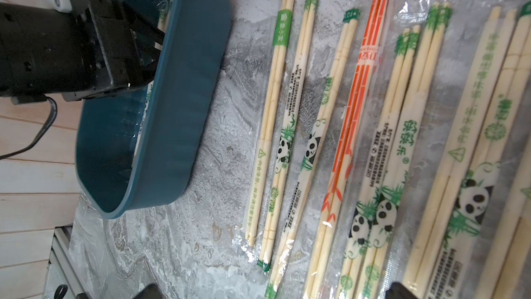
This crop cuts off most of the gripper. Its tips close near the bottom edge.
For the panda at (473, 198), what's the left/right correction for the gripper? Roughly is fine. 95 millimetres to the right
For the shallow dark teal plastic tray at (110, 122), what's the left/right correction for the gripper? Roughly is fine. 215 millimetres to the left
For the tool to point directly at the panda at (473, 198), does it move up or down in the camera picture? up
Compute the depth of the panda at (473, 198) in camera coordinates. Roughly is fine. 116 millimetres
